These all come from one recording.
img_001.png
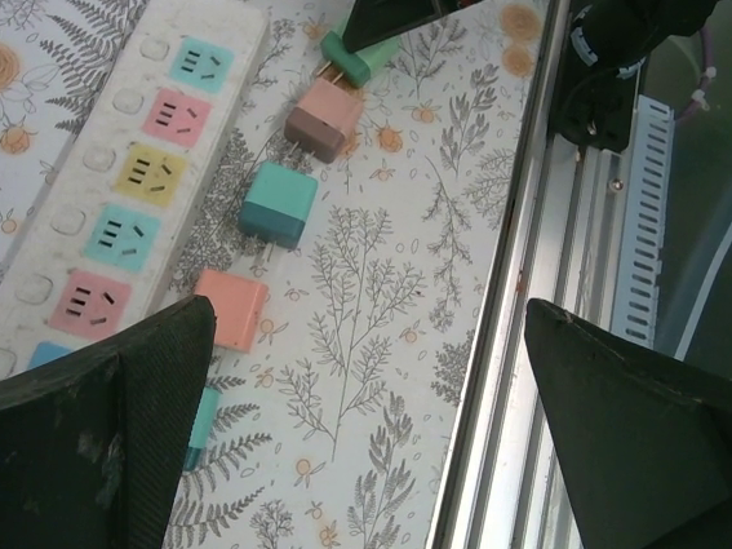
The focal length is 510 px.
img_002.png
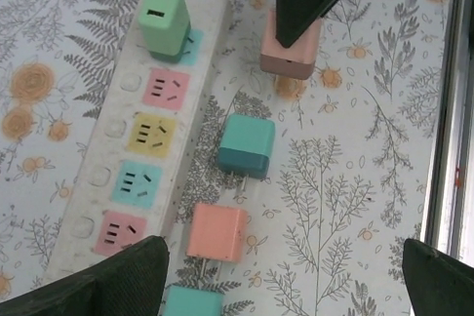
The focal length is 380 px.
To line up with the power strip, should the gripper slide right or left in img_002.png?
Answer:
left
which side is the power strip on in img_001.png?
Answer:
left
